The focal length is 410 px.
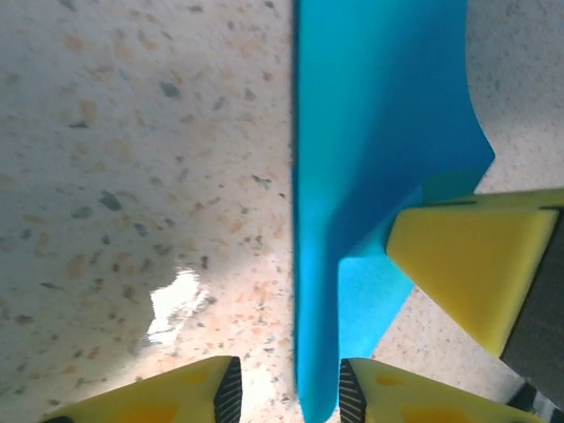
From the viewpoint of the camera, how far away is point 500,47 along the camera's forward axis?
0.627 feet

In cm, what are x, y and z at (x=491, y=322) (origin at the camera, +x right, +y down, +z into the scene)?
(4.8, 2.5, 9.1)

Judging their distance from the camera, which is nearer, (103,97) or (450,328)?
(103,97)

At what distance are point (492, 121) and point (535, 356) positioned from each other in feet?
0.491

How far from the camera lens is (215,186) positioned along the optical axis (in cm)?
10.1

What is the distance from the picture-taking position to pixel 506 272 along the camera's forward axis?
9.0cm

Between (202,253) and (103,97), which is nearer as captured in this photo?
(103,97)

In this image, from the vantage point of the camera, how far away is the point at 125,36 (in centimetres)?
7.9

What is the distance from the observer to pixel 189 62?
0.293 feet

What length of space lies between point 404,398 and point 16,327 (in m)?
0.073

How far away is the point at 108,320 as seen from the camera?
9.0cm

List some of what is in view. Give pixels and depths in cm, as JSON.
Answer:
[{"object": "paper", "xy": [369, 132], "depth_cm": 13.1}]

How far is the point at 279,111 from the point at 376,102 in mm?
38

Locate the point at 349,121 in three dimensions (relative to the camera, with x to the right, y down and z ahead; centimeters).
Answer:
(2.1, -2.7, 12.5)

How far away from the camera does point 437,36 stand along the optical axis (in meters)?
0.145

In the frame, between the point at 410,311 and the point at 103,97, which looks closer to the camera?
the point at 103,97

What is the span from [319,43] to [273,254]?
0.196 ft

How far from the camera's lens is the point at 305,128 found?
0.378 ft
